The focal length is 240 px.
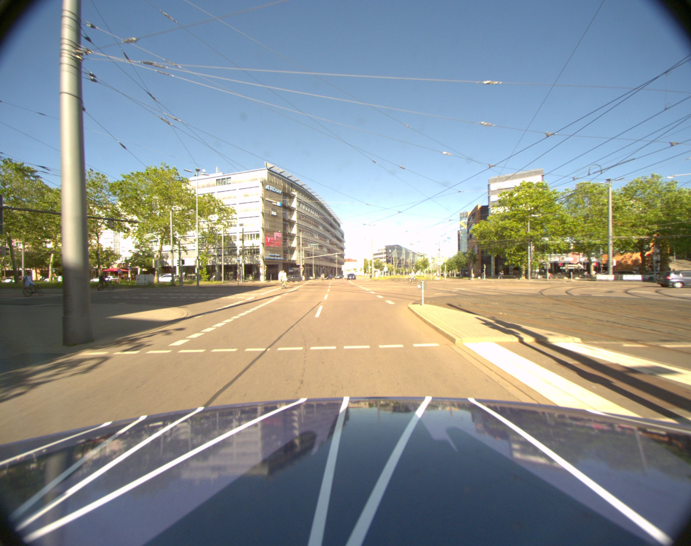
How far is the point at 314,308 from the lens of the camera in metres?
11.7

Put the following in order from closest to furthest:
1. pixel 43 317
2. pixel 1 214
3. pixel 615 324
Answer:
pixel 615 324, pixel 43 317, pixel 1 214

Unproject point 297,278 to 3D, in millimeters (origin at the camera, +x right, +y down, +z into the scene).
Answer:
(-10307, 556, 50350)

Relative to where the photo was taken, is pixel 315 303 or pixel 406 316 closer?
pixel 406 316

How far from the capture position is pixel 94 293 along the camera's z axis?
2166 centimetres

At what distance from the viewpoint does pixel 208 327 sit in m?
8.09

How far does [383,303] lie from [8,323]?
14658mm

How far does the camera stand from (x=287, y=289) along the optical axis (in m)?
24.2

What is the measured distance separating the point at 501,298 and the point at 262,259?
156 feet

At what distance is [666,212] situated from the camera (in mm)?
48369

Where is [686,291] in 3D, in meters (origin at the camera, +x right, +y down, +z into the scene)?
(24.98, 1.17, 17.85)

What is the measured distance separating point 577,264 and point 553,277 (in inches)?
1117

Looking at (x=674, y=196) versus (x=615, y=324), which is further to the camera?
(x=674, y=196)

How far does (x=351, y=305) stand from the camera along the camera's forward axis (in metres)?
12.2

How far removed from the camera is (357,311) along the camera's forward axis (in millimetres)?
10400

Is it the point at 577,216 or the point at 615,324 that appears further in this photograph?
the point at 577,216

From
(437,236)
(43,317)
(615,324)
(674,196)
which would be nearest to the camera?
(615,324)

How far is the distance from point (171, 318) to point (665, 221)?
237ft

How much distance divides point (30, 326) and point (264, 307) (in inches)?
308

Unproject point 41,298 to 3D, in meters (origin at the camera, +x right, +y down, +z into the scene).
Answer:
(-22.59, 1.70, 17.96)

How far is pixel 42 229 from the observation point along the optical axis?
29305 mm

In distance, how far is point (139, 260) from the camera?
177 ft

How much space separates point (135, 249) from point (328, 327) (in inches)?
3149
